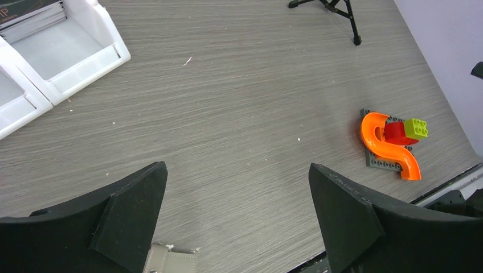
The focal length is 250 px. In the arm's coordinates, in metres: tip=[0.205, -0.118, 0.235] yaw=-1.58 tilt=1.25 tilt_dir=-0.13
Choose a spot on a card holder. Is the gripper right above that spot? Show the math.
Card holder: at (171, 261)
Going straight down, the gripper lands at: (184, 202)
Gap right in the picture ≈ -0.010 m
Gap up in the picture ≈ -0.076 m
Picture right, in the arm's axes = (cos(yaw), sin(yaw)) = (cos(-1.58), sin(-1.58)) = (-0.009, -1.000)
Picture up, in the arm's axes = (-sin(yaw), cos(yaw)) = (1.000, -0.009)
Move = gap right × picture right + gap up × picture up = -0.010 × (-0.009, -1.000) + (-0.076) × (1.000, -0.009) = (-0.076, 0.011) m
New position = tip + move = (0.205, -0.118) + (-0.076, 0.011) = (0.129, -0.107) m
Distance to move = √((-0.076)² + 0.011²) = 0.077 m
Lined up (within 0.02 m)? 0.077 ≥ 0.02, so no
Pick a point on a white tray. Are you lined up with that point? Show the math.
White tray: at (85, 68)
Going straight down, the gripper lands at: (184, 202)
Gap right in the picture ≈ -0.146 m
Gap up in the picture ≈ 0.160 m
Picture right, in the arm's axes = (cos(yaw), sin(yaw)) = (cos(-1.58), sin(-1.58)) = (-0.009, -1.000)
Picture up, in the arm's axes = (-sin(yaw), cos(yaw)) = (1.000, -0.009)
Move = gap right × picture right + gap up × picture up = -0.146 × (-0.009, -1.000) + 0.160 × (1.000, -0.009) = (0.161, 0.145) m
New position = tip + move = (0.205, -0.118) + (0.161, 0.145) = (0.366, 0.027) m
Distance to move = √(0.161² + 0.145²) = 0.217 m
Lined up (within 0.02 m)? 0.217 ≥ 0.02, so no
